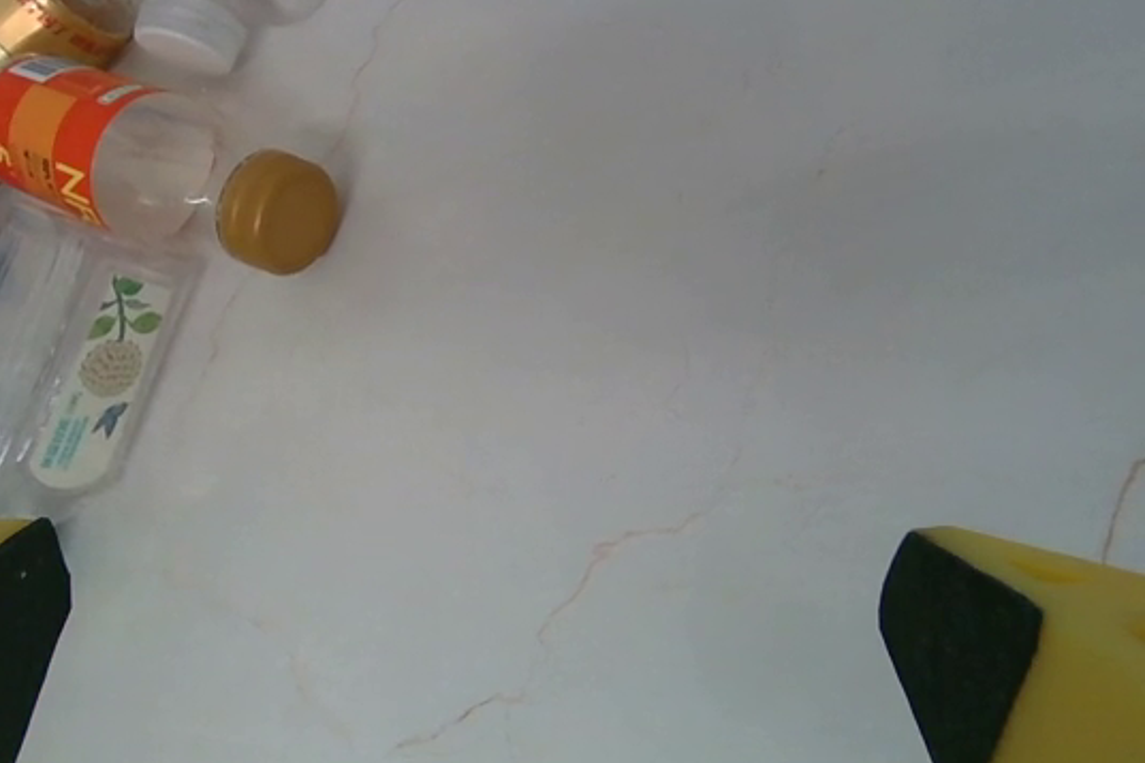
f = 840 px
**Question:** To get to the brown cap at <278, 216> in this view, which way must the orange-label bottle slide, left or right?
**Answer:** Right

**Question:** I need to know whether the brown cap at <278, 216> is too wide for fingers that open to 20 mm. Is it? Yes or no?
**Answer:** Yes

